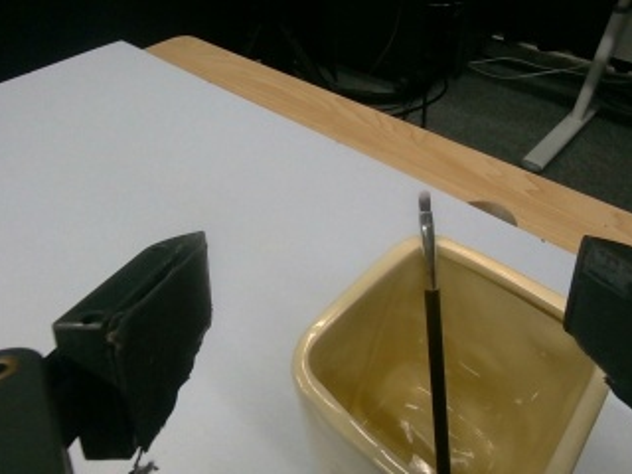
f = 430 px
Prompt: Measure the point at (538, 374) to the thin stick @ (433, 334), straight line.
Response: They're about 4.7 cm apart.

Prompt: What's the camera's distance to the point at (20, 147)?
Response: About 43.4 cm.

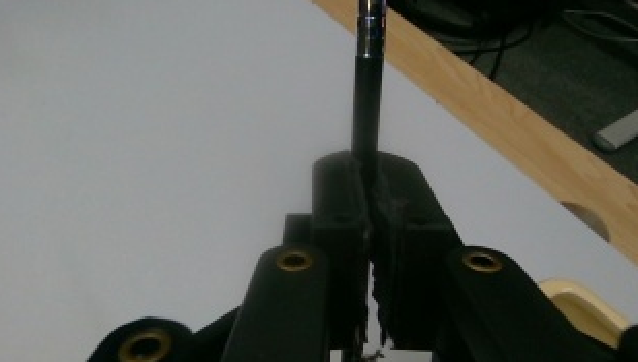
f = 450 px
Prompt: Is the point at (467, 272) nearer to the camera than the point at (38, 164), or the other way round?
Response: The point at (467, 272) is nearer the lens.

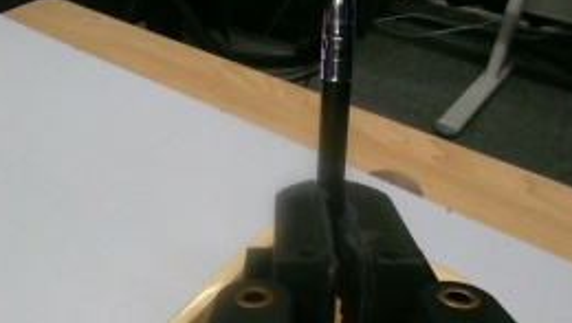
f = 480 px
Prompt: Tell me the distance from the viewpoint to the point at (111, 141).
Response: Close to 38.1 cm.

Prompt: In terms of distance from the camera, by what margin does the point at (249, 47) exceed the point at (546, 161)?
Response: 38.0 cm behind.

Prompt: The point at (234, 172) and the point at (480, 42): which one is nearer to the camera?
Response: The point at (234, 172), I think.

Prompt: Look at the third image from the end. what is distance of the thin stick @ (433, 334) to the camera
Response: Somewhere near 16.4 cm.

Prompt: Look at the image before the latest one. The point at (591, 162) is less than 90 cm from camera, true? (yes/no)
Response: yes

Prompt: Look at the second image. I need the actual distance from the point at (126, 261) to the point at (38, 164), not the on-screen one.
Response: It comes to 11.6 cm.

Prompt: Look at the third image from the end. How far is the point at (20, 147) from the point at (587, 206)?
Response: 53.2 cm

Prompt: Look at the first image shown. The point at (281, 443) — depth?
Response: Approximately 22.5 cm.

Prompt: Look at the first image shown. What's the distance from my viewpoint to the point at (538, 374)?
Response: I'd say 16.7 cm.

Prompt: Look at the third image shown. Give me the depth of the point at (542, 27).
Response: Estimated at 189.1 cm.

